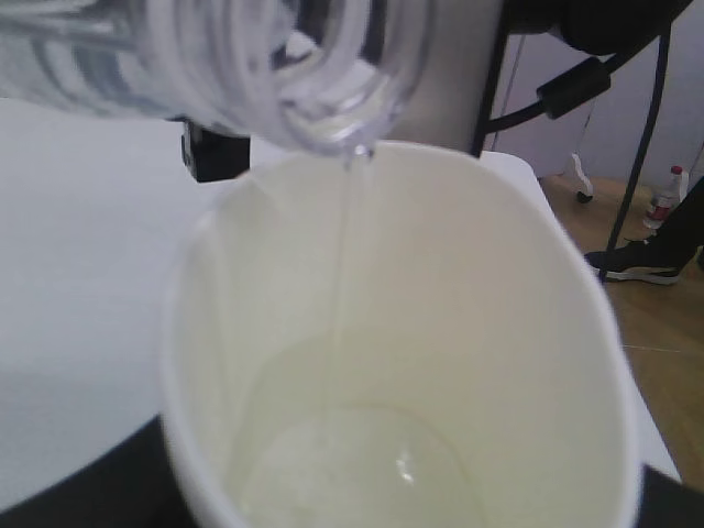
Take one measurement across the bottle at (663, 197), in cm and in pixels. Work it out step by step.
True size ≈ 26.7 cm
Edges: (643, 222), (686, 172)
Apparent size = √((686 - 643)² + (222 - 172)²) = 66 px
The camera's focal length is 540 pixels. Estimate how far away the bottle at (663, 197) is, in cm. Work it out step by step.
Depth = focal length · true size / apparent size = 540 · 26.7 / 66 = 218.5 cm
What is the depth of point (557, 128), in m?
2.186
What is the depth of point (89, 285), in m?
0.330
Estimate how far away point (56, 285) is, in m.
0.327
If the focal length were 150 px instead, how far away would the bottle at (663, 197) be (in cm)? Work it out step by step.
Depth = focal length · true size / apparent size = 150 · 26.7 / 66 = 60.7 cm
